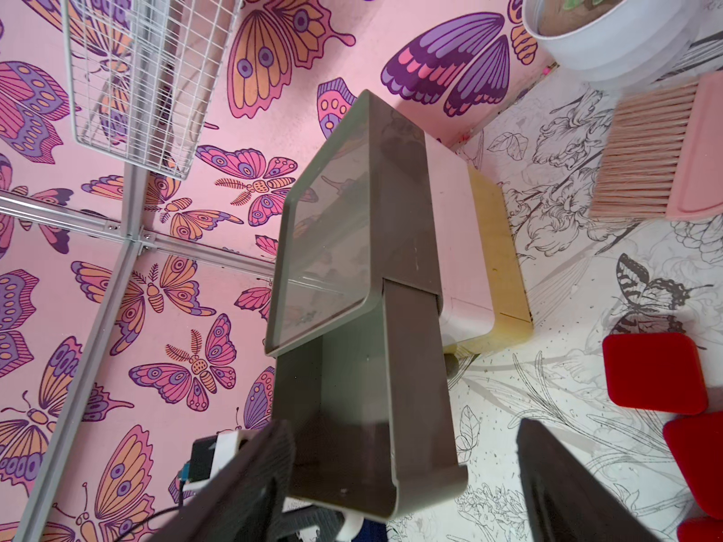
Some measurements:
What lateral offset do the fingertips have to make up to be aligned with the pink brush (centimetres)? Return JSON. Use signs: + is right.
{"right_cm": 24.4}
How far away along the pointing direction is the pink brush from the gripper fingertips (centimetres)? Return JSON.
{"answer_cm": 21.0}
